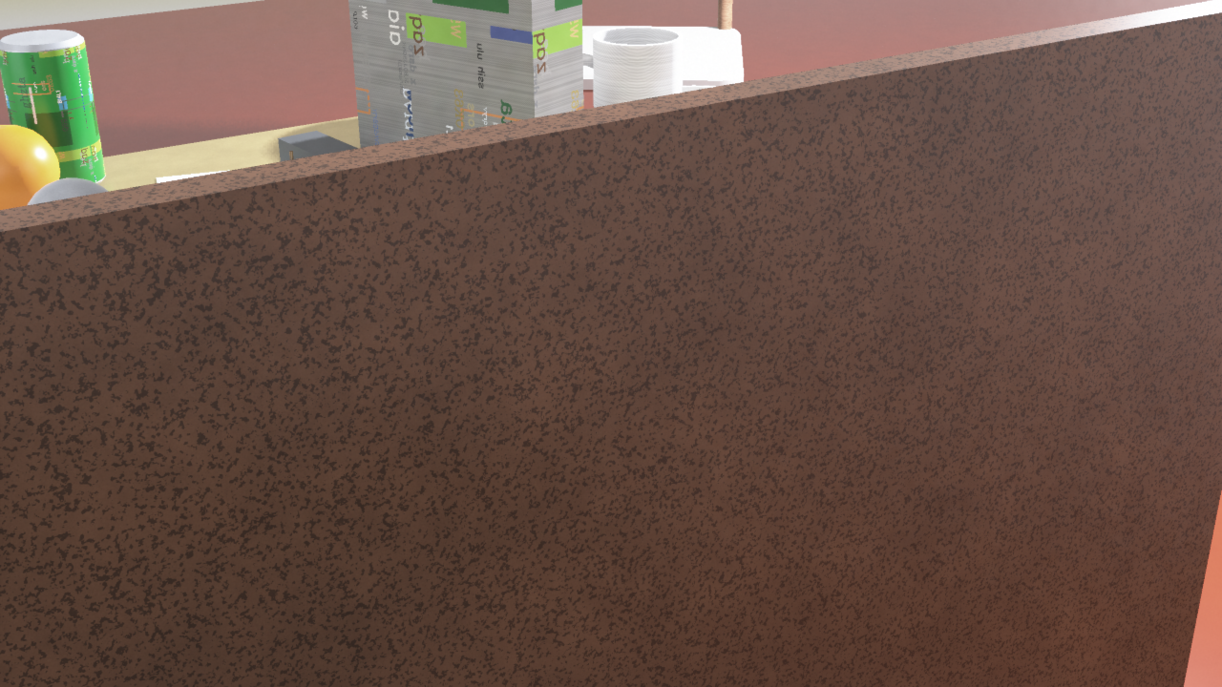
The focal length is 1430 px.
> Estimate the camera's range to the can at (53,96).
112.5 cm
> What's the depth to point (54,52)?
111.4 cm
> What depth would a depth sensor at the camera report for point (1131,586)?
80.4 cm
